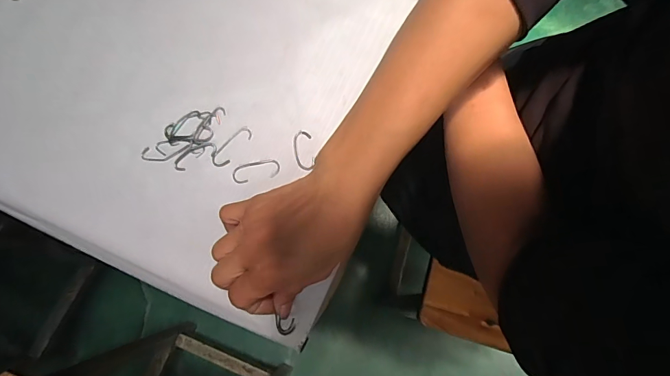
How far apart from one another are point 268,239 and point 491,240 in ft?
0.464

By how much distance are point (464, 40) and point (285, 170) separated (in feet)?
0.593

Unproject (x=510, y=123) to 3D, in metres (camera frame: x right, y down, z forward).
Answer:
(0.124, -0.046, 0.277)

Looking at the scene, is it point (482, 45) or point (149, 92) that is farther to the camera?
point (149, 92)

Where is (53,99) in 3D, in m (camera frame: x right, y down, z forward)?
(-0.261, -0.082, 0.363)

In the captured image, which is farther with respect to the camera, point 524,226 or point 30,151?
point 30,151

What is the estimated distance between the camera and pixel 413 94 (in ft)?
0.757

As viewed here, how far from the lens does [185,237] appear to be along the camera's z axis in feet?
1.053

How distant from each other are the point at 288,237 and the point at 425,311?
283mm

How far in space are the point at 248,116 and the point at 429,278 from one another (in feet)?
0.963

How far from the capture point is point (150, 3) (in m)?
0.376

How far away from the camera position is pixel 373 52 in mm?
371

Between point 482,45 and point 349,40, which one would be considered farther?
point 349,40

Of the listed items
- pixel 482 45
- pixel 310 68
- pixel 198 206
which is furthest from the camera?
pixel 310 68

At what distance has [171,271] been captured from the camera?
0.318m

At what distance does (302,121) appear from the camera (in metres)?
0.352

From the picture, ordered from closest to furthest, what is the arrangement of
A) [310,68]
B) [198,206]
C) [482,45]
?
[482,45], [198,206], [310,68]

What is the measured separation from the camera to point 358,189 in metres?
0.245

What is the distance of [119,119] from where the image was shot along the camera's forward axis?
1.169ft

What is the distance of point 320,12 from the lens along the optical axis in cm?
37.6

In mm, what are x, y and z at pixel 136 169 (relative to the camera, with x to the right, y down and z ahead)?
(-172, -16, 340)

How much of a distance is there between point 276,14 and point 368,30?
9.0cm

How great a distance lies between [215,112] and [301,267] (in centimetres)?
18.0
